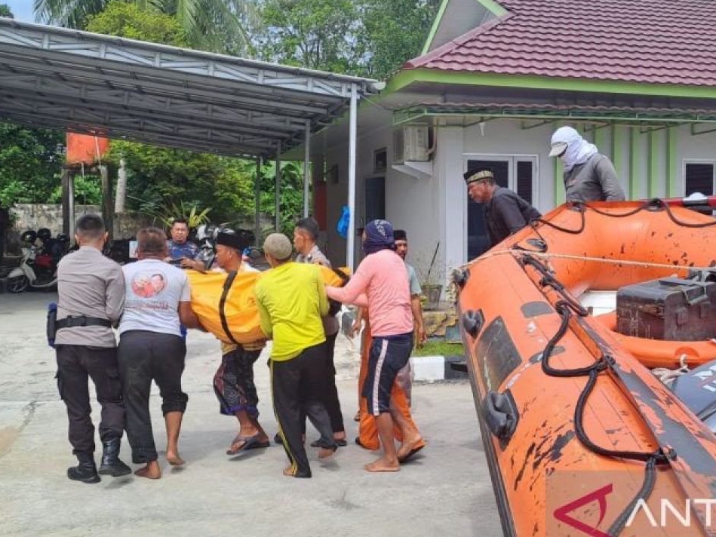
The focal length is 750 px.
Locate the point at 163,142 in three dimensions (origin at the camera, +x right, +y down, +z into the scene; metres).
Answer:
(-3.87, -2.50, 15.05)

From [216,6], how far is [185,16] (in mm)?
1918

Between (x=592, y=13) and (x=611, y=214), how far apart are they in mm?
7895

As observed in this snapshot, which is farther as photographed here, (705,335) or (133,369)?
(133,369)

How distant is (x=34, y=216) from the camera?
19936 mm

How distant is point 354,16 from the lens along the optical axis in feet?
87.0

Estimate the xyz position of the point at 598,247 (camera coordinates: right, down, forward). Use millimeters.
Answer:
(1537, -137, 4744)

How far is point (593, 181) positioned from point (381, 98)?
457 centimetres

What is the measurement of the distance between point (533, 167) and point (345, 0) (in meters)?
19.1

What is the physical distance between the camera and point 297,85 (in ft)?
27.2

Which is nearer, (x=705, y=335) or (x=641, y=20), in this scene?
(x=705, y=335)

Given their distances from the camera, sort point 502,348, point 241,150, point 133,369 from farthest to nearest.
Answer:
1. point 241,150
2. point 133,369
3. point 502,348

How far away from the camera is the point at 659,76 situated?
9.36m

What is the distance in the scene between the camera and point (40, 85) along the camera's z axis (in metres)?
10.6

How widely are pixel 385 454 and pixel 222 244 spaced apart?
169 centimetres

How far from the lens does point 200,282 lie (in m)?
4.77

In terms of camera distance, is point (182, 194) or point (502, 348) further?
point (182, 194)

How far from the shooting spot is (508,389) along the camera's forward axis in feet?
8.34

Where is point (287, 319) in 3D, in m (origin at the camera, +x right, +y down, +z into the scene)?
(-0.42, 0.30, 4.44)

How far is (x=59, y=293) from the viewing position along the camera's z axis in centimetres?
441

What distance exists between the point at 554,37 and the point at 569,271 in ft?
21.5

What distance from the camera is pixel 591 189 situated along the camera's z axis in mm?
5315

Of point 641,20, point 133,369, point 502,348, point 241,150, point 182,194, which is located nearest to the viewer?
point 502,348
